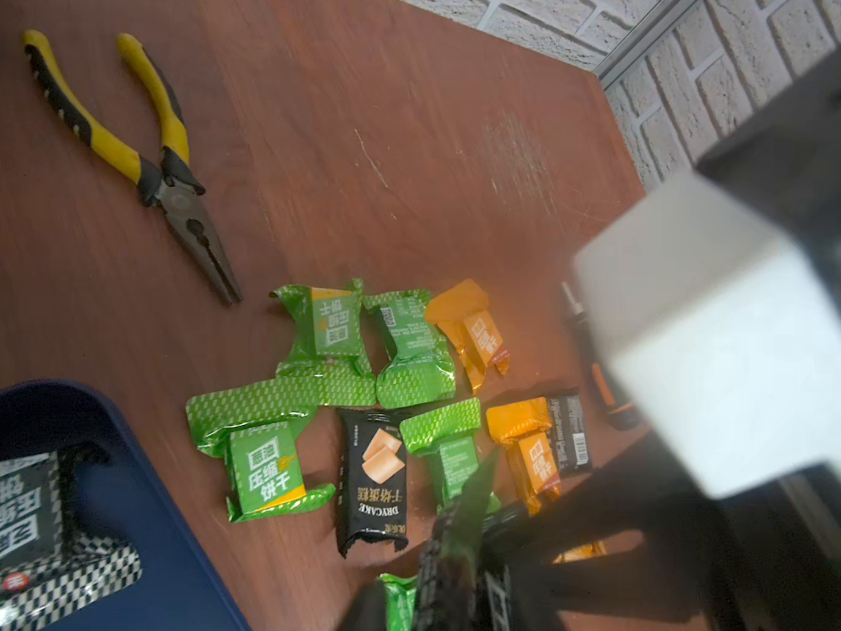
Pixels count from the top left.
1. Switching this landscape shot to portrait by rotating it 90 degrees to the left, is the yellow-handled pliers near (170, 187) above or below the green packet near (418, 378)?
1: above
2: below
2
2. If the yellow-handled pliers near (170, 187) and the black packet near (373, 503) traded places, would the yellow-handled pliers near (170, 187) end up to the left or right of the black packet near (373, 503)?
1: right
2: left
1
